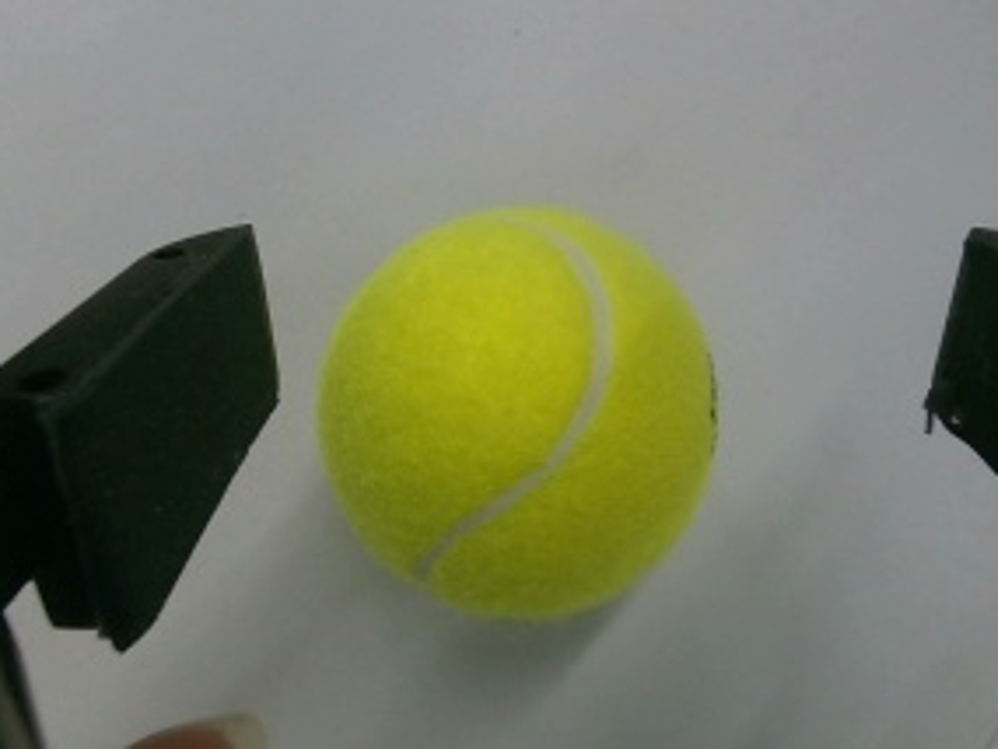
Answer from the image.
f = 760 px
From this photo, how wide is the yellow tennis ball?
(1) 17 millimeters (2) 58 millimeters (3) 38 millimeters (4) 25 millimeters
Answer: 2
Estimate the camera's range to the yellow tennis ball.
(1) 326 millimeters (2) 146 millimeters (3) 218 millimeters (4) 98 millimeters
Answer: 4
